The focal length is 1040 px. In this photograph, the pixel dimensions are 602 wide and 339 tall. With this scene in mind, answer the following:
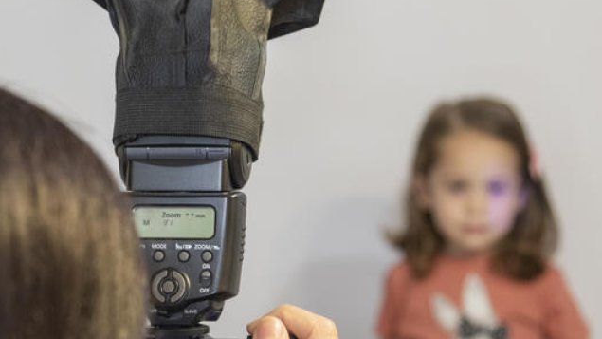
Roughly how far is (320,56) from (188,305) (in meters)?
1.32

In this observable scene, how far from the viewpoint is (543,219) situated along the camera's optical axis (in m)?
1.93

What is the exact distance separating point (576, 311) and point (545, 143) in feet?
1.15

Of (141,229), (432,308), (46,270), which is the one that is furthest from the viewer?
(432,308)

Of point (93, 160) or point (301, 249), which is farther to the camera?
point (301, 249)

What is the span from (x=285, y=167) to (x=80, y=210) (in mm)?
1656

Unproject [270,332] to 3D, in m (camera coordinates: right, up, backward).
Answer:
(-0.02, -0.12, -0.74)

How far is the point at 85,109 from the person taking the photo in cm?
212

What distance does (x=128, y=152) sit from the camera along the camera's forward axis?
0.86 meters

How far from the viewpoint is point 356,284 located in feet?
6.95

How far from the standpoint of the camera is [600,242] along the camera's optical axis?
2.05 m

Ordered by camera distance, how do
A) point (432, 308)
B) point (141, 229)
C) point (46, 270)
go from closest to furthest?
point (46, 270) < point (141, 229) < point (432, 308)

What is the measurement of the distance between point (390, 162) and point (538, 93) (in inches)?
12.5

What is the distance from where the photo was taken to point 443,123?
6.30ft

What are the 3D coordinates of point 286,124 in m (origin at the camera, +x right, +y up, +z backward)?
(-0.03, 0.09, -2.10)

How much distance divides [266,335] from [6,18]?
5.15 ft

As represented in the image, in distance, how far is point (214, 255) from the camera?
2.74 ft

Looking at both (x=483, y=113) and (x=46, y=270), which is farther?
(x=483, y=113)

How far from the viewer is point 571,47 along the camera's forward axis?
6.68 ft

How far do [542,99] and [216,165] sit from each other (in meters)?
1.33

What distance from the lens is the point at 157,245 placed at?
0.83m

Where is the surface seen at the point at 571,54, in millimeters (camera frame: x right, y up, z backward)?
(520, 220, -2034)

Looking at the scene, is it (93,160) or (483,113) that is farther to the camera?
(483,113)
